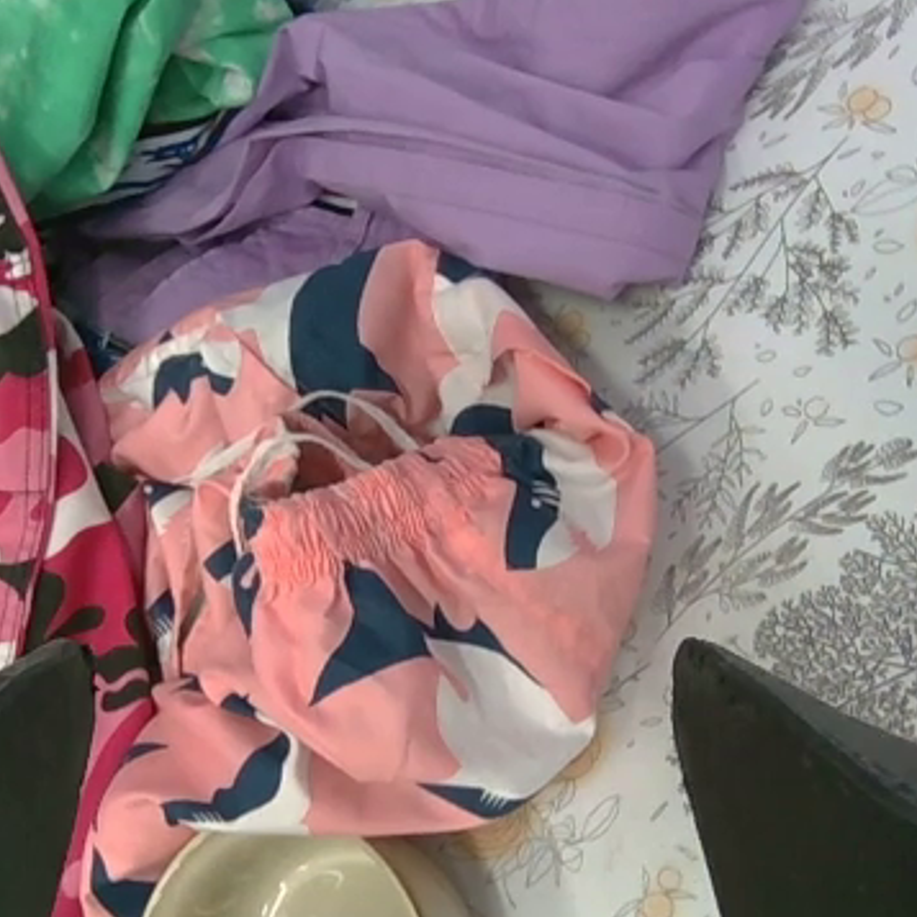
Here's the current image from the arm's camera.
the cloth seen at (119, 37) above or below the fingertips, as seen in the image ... above
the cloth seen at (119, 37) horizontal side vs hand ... left
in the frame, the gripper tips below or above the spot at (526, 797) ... above
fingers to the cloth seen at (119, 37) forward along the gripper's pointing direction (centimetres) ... 39
